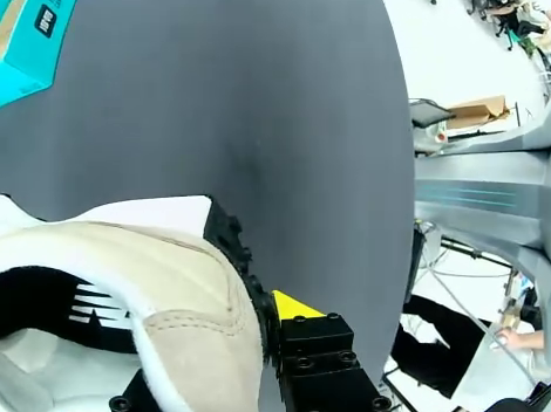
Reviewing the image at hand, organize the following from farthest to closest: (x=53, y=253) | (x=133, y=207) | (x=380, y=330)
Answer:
(x=380, y=330), (x=133, y=207), (x=53, y=253)

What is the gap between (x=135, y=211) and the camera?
0.337 ft

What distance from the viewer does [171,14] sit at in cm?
29.6

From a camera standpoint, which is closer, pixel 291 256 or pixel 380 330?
pixel 291 256

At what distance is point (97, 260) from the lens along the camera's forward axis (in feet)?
0.21

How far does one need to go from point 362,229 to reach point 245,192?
0.21m

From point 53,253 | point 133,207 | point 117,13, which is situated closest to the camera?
point 53,253

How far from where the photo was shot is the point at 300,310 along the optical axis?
0.10m

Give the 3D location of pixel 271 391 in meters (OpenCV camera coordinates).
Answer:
(0.002, 0.387, 0.412)

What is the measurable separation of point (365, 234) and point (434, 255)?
2.939ft

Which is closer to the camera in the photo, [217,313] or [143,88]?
[217,313]

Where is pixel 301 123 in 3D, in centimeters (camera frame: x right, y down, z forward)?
(4.2, -12.5, 36.3)

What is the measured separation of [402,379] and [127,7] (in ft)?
8.17

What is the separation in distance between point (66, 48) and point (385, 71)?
600mm

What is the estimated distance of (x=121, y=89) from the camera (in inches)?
11.68

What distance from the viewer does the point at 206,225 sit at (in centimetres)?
10.5

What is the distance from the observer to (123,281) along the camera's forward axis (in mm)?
63

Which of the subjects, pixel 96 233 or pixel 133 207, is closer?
pixel 96 233

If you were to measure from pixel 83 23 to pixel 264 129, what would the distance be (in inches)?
16.11

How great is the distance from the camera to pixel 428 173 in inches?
27.40

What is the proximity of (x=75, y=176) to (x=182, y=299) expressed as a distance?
371 mm

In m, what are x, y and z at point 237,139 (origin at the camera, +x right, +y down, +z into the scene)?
(-0.054, -0.095, 0.345)

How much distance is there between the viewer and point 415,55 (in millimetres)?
1099
